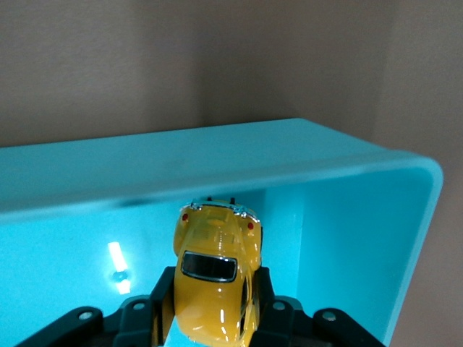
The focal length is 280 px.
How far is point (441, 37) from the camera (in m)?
0.19
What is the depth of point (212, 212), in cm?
14.4
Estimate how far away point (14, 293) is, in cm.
20.7
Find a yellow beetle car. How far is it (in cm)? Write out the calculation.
Pixel: (215, 278)
Opposite edges: (175, 272), (254, 272)
Apparent size = 254 − 175 = 79 px
Actual size ≈ 4.0 cm
Distance from the camera = focal length × actual size / apparent size = 280 × 4.0 / 79 = 14.2 cm
